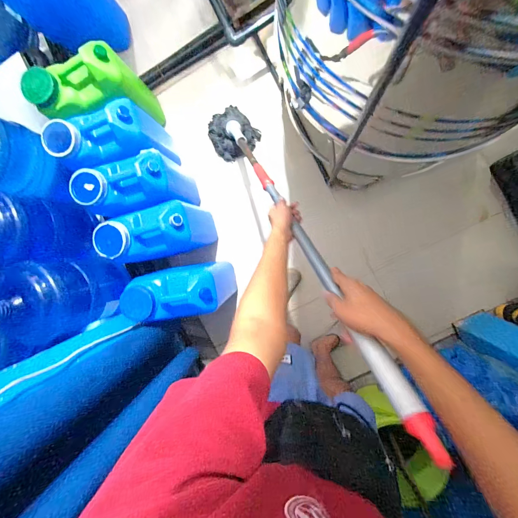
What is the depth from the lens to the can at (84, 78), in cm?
106.3
